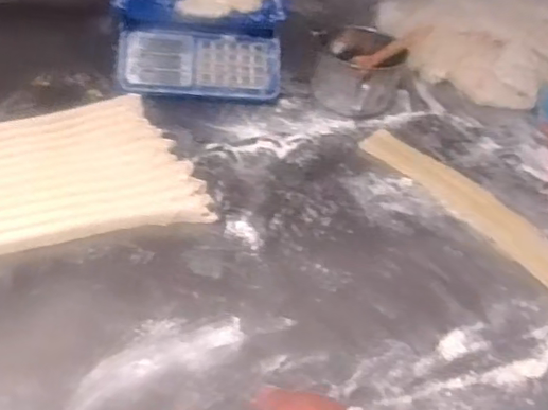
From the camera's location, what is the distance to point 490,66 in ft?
3.946

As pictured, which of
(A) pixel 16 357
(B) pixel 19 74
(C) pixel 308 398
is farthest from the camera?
(B) pixel 19 74

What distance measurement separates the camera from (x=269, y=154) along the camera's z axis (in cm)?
94.6

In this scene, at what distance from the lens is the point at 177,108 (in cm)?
99.0

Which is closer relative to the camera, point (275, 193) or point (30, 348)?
point (30, 348)

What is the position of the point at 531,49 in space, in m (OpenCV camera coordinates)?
(0.472, -0.292, 1.261)

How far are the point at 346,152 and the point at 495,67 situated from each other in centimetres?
39.2

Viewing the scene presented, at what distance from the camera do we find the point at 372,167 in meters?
0.972

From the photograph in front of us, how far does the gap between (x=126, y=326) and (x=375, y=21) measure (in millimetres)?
915

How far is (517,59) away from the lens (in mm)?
1216

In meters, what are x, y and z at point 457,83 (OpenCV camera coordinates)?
(0.325, -0.222, 1.202)

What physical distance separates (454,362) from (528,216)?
32.3 cm

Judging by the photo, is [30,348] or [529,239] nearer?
[30,348]

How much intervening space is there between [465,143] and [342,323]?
47.7cm

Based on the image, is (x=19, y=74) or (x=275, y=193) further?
(x=19, y=74)

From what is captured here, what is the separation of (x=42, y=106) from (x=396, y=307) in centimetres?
64.1

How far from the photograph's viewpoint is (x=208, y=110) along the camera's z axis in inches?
39.55

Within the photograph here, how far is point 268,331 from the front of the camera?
0.701 meters

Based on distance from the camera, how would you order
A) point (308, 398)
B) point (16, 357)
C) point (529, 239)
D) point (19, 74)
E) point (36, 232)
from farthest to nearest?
point (19, 74) → point (529, 239) → point (36, 232) → point (16, 357) → point (308, 398)

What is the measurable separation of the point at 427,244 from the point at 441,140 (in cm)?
26.3

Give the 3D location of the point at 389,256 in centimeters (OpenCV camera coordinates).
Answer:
(14.4, 6.8, 83.4)

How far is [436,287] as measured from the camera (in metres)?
0.805

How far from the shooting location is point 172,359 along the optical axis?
64.1cm
